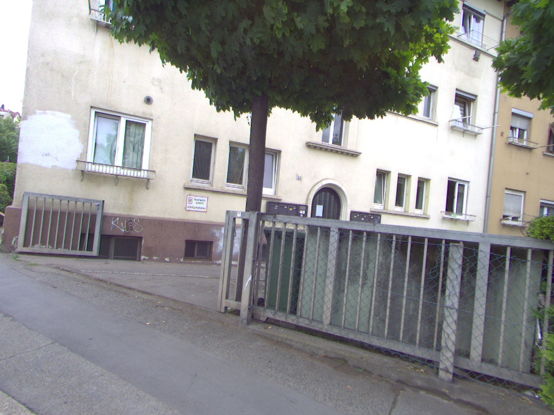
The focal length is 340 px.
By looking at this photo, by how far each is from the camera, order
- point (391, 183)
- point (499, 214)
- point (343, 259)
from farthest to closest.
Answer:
point (499, 214)
point (391, 183)
point (343, 259)

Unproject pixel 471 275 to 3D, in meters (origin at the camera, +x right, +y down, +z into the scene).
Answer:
(1.68, 0.57, 2.95)

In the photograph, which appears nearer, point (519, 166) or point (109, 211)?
point (109, 211)

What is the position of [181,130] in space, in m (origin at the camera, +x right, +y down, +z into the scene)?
(-2.17, -1.68, 7.84)

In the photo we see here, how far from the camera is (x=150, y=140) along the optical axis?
7589mm

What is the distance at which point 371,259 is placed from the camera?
3.37 meters

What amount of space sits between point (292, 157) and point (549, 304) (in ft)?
22.8

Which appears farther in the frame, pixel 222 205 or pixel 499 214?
pixel 499 214

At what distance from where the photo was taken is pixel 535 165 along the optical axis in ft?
44.2

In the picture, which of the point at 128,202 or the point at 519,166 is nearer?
the point at 128,202

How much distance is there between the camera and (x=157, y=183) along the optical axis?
761 centimetres

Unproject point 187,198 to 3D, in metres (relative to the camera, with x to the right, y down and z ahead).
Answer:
(-2.07, -0.19, 7.90)

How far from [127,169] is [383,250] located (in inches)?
229

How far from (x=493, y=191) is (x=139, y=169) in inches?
478

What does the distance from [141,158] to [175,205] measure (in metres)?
1.23

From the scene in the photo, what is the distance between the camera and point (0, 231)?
7575 millimetres

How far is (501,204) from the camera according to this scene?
41.8 ft

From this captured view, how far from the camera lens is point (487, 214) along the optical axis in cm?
1232

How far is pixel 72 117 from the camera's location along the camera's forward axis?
6.92m

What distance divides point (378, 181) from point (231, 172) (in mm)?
4982

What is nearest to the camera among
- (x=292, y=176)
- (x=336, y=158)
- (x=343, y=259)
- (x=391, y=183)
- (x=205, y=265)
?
(x=343, y=259)

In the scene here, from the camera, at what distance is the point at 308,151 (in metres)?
9.27

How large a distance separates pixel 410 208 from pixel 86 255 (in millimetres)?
9093
